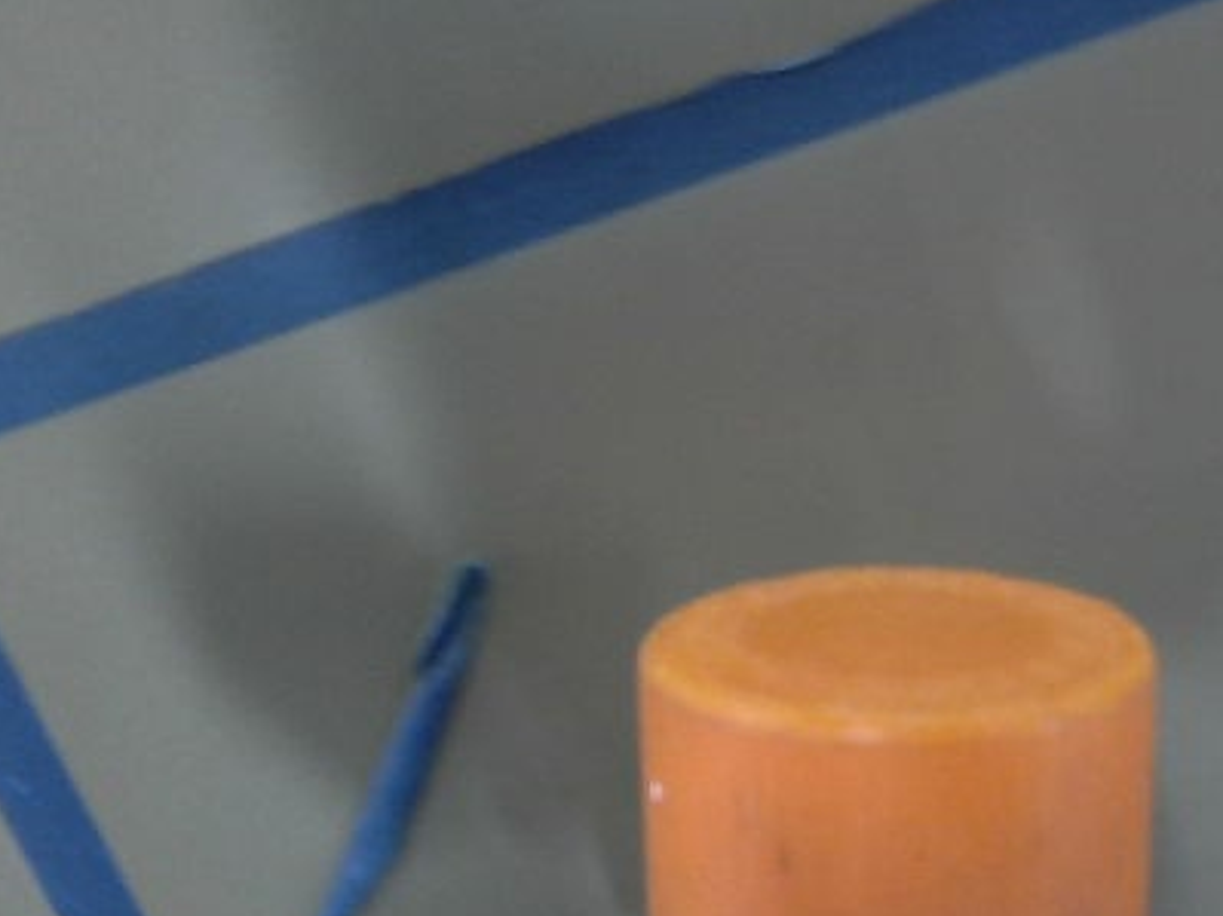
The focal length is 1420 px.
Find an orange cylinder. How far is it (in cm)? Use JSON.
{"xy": [899, 758], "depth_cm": 10.6}
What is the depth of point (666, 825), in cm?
11.7
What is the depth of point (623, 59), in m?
0.178
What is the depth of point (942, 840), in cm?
10.7
